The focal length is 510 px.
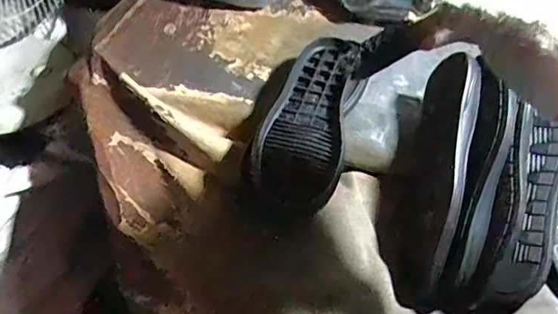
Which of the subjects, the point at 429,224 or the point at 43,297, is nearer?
the point at 429,224

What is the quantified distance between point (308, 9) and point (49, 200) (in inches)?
20.74

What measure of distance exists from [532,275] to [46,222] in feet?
2.260

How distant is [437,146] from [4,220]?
24.33 inches

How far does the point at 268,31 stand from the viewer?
2.695 feet

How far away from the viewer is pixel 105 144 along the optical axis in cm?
68.1

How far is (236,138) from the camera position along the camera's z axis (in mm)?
659

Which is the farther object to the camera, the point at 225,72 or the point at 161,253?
the point at 225,72

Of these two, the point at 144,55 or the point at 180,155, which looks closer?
the point at 180,155

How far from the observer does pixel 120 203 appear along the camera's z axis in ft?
2.121

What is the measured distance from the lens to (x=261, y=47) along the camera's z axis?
0.789 m

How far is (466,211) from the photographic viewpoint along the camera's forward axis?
23.92 inches

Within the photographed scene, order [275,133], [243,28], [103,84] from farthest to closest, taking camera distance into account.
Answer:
[243,28], [103,84], [275,133]

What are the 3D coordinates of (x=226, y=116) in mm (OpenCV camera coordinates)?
(-69, -53, 678)

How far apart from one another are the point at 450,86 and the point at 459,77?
1.4 cm

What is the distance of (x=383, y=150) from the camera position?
0.660 metres

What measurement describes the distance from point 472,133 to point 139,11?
558 millimetres

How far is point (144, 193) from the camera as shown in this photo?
0.646m

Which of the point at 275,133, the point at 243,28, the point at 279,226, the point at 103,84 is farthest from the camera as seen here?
the point at 243,28

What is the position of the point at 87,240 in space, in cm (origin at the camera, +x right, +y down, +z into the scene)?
(-31.1, 13.5, 83.3)

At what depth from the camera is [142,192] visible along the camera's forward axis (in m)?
0.648

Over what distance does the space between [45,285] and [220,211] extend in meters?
0.402

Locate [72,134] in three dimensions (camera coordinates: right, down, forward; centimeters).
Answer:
(-32.6, -3.5, 81.3)
